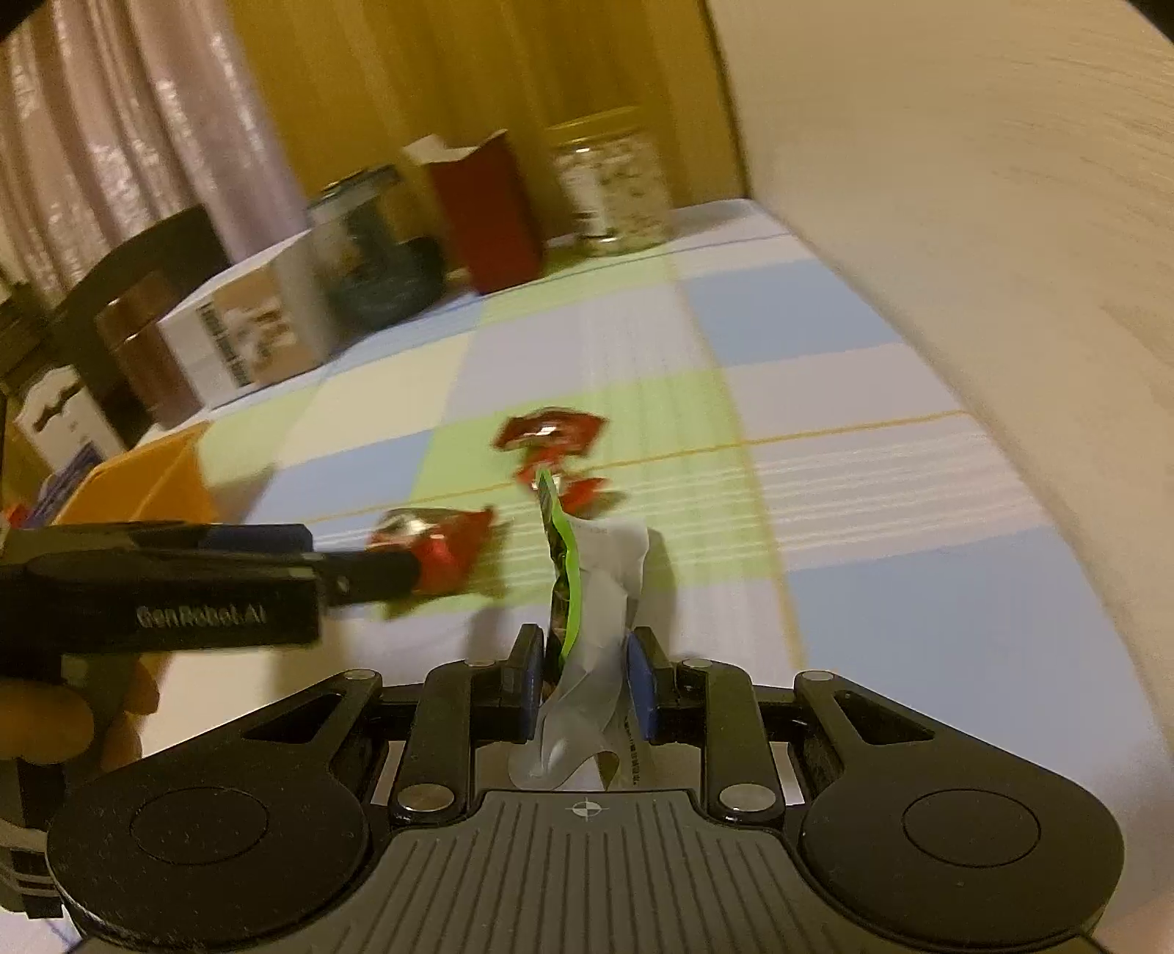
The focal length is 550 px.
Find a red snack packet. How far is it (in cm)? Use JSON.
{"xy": [572, 432], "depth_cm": 27.1}
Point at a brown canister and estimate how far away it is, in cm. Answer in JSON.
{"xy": [128, 329], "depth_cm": 47.5}
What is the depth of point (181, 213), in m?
0.719
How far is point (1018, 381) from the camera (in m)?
0.173
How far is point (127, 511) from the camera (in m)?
0.384
